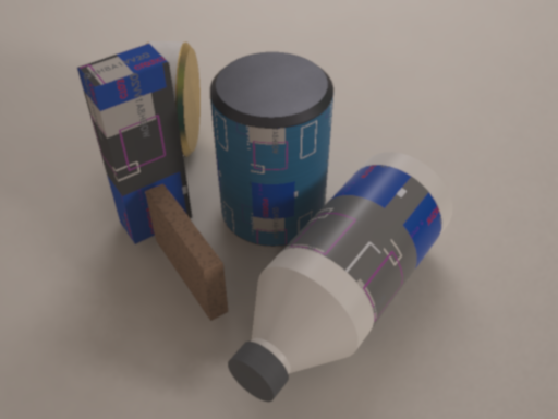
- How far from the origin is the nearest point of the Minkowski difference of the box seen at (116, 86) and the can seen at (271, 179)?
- 2cm.
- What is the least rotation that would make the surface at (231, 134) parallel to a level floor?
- 90 degrees.
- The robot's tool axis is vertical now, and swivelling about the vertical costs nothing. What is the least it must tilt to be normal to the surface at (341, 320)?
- 58 degrees.
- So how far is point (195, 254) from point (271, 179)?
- 6cm.
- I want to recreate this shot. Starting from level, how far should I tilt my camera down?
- 46 degrees.
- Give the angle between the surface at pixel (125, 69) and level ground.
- 1 degree.
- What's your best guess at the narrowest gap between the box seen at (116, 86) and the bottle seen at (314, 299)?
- 9cm.
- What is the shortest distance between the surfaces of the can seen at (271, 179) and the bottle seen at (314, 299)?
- 1cm.
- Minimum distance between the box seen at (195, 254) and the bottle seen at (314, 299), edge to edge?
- 2cm.
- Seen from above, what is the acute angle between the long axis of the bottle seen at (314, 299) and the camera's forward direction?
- 36 degrees.
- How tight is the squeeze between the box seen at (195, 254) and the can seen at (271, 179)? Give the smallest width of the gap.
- 3cm.
